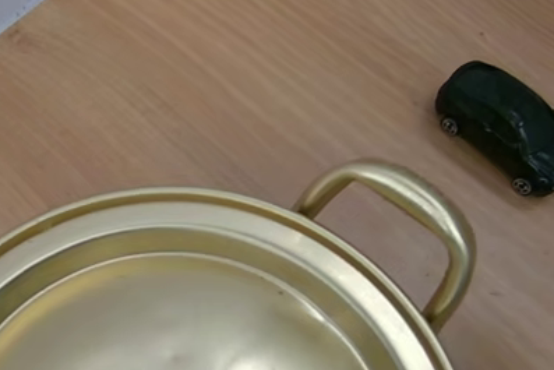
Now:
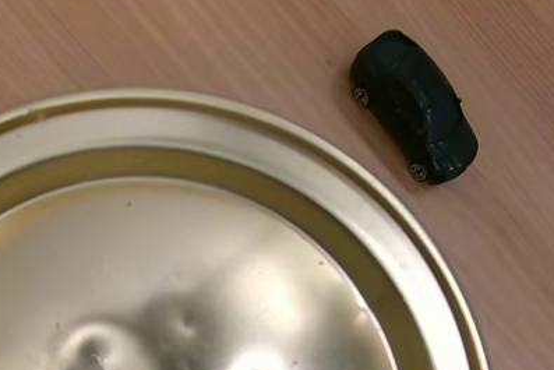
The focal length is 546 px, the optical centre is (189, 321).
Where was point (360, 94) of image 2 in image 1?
[448, 124]
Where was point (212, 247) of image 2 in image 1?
[298, 247]
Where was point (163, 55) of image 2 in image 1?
[259, 120]
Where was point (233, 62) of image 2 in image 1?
[322, 116]
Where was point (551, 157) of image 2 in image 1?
out of view
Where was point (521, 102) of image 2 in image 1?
out of view
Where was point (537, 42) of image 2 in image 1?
out of view
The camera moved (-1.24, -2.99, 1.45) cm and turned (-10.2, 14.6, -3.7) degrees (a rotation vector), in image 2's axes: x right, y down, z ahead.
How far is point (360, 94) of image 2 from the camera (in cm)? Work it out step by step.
Match in image 1: (448, 124)
Lens distortion: small
With the camera's turn undone = (448, 124) rotated by (10.2, -14.6, 3.7) degrees = (321, 42)
Shift in y = 42 - 94 = -52 px
Pixels from centre = 42 - 321 = -279 px
Depth = (focal length × move down - pixels from centre × move ahead) / shift = (546 × (-2.99) - (-279) × 1.45) / (-52) = (-1632.54 - (-404.55)) / (-52) = -1227.99 / (-52) = 23.6 cm
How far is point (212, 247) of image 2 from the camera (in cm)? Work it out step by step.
Match in image 1: (298, 247)
Lens distortion: small
With the camera's turn undone = (298, 247) rotated by (10.2, -14.6, 3.7) degrees = (166, 149)
Shift in y = 149 - 247 = -98 px
Pixels from centre = 149 - 321 = -172 px
Depth = (focal length × move down - pixels from centre × move ahead) / shift = (546 × (-2.99) - (-172) × 1.45) / (-98) = (-1632.54 - (-249.4)) / (-98) = -1383.14 / (-98) = 14.1 cm
